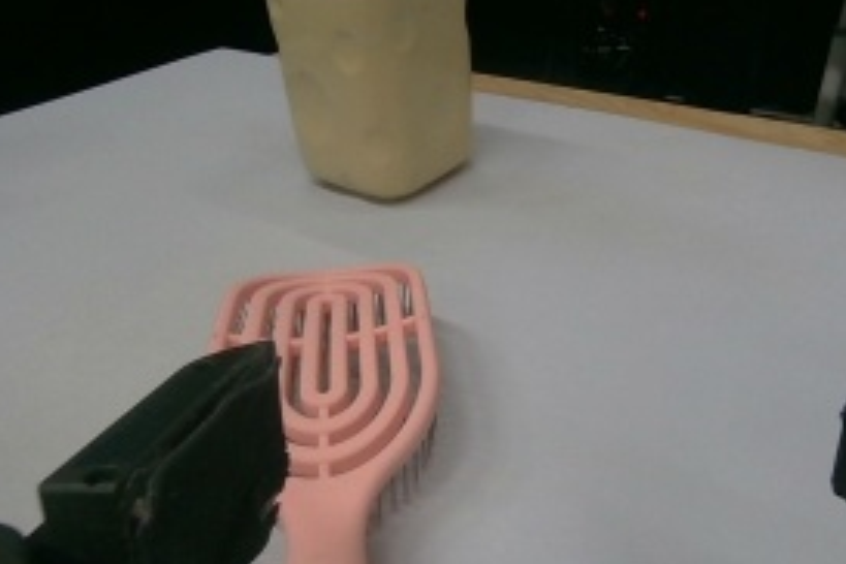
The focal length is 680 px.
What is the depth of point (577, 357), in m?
0.262
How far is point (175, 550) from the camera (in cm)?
6.7
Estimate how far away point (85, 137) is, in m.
0.480
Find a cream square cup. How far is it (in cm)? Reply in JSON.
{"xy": [370, 35], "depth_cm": 31.5}
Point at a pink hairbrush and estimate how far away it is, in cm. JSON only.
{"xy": [345, 320], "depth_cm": 23.8}
